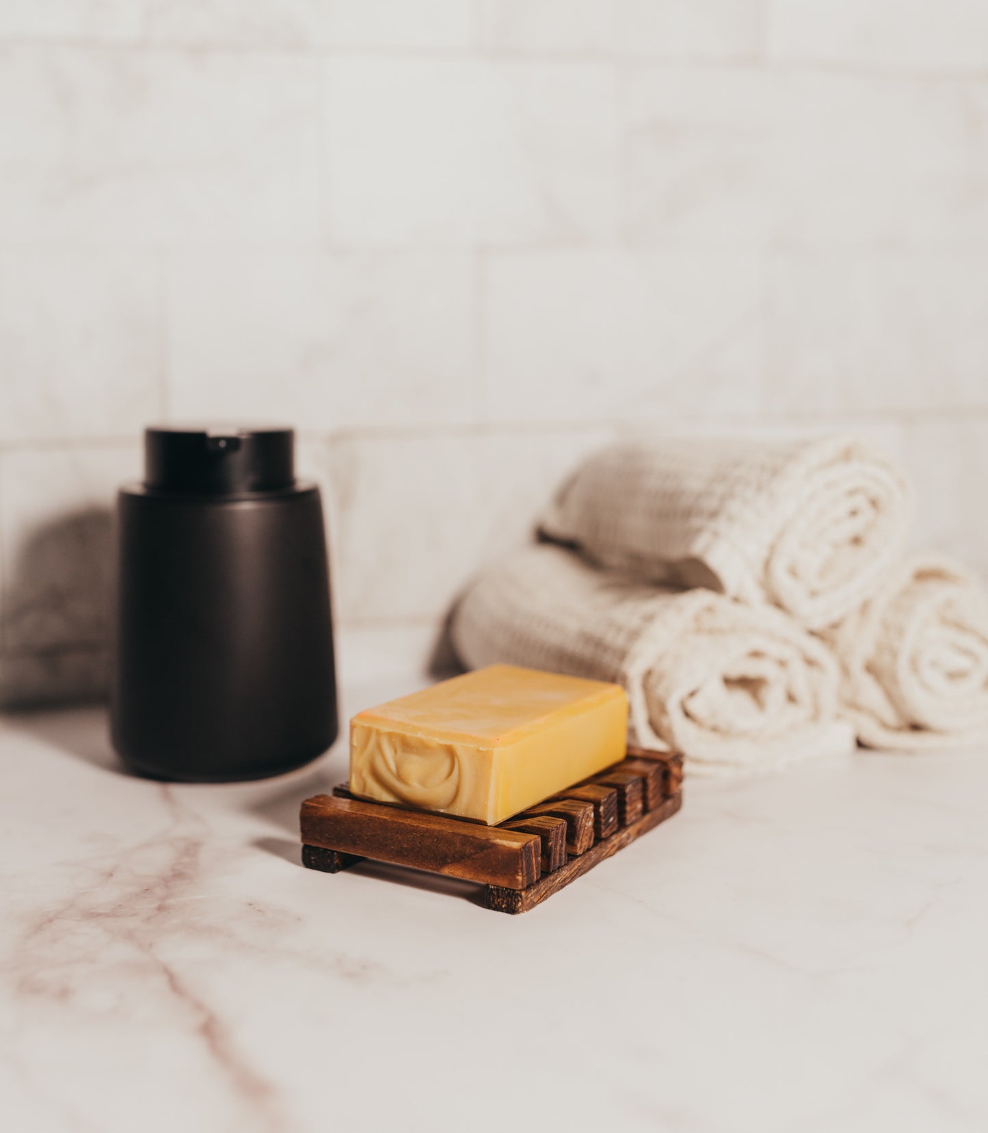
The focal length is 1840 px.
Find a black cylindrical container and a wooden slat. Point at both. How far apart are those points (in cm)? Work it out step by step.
Black cylindrical container: pixel (220, 610), depth ≈ 66.3 cm
Wooden slat: pixel (422, 840), depth ≈ 57.8 cm
Difference in the image plane ≈ 10.3 cm
Depth difference = 66.3 - 57.8 = 8.5 cm
Distance = sqrt(difference in the image plane^2 + depth difference^2) = sqrt(10.3^2 + 8.5^2) = 13.4 cm
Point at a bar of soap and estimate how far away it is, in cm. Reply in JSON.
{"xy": [486, 742], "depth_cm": 57.6}
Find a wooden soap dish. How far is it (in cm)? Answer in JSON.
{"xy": [502, 846], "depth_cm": 56.6}
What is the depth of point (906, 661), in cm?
71.3
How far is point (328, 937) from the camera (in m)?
0.557
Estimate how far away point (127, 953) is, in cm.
54.7
